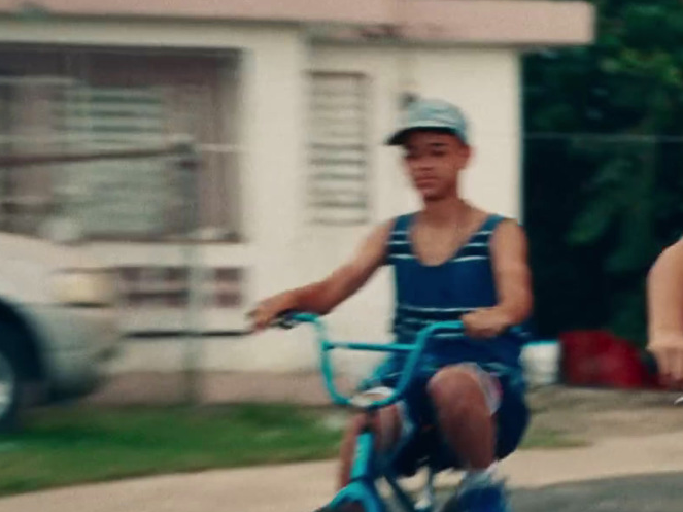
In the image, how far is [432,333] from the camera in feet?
21.1

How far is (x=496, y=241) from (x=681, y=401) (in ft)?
7.69

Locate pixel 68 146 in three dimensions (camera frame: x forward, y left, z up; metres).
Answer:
(18.29, 1.97, 0.79)

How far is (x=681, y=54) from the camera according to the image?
2157 centimetres

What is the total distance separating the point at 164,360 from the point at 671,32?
6.24 m

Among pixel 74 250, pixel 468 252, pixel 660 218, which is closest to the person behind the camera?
pixel 468 252

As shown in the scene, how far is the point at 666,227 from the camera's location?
22.2 m

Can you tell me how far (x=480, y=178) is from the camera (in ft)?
64.5

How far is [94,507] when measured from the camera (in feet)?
37.1

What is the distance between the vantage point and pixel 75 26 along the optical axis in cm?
1819

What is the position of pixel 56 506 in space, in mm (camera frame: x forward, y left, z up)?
(11287, 1276, -1123)

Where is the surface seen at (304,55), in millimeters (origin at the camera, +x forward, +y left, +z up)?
(18613, 273, 1493)

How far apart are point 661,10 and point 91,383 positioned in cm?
910

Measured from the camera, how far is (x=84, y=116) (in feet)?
60.9

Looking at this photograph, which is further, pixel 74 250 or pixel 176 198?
pixel 176 198

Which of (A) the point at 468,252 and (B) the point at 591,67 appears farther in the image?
(B) the point at 591,67

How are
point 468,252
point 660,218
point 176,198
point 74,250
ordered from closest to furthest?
point 468,252 < point 74,250 < point 176,198 < point 660,218

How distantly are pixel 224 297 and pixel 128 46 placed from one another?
1.96 m

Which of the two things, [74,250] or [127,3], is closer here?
[74,250]

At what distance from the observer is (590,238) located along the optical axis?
21.4m

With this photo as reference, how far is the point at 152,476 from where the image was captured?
1247 cm

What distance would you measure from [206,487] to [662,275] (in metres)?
7.92

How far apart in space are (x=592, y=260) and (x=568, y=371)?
2.73 meters
